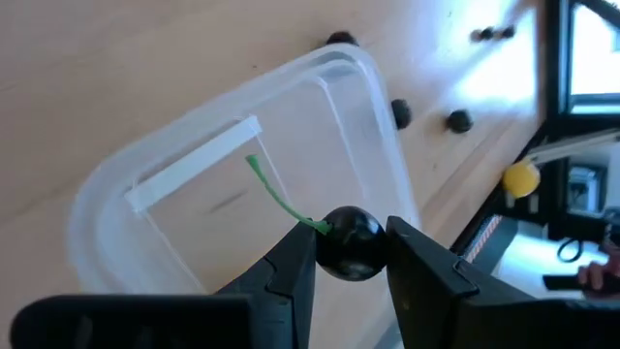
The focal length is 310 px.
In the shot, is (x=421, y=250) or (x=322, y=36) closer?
(x=421, y=250)

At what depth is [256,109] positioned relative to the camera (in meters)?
0.193

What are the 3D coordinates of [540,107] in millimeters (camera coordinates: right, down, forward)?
(382, -120, 522)

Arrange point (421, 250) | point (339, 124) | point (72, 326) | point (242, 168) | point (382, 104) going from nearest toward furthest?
point (72, 326), point (421, 250), point (242, 168), point (339, 124), point (382, 104)

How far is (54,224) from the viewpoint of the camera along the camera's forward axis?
0.457 ft

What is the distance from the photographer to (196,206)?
0.179 m

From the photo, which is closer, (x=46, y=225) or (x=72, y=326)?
(x=72, y=326)

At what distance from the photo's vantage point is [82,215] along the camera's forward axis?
14.5 centimetres

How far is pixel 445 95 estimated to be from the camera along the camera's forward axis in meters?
0.327

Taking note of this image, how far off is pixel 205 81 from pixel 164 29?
3.1cm

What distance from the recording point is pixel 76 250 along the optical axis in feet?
0.479

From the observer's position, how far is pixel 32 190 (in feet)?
0.435

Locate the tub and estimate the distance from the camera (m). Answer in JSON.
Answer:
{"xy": [368, 115], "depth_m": 0.258}

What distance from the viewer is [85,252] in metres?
0.149

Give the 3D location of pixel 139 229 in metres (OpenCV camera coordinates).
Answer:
(-0.090, 0.026, 0.162)

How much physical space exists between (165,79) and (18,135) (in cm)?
6.4

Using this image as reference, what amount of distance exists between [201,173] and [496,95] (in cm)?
39.5

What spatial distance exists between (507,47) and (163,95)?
430 mm

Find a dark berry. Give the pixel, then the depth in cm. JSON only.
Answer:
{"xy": [350, 241], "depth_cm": 9.7}
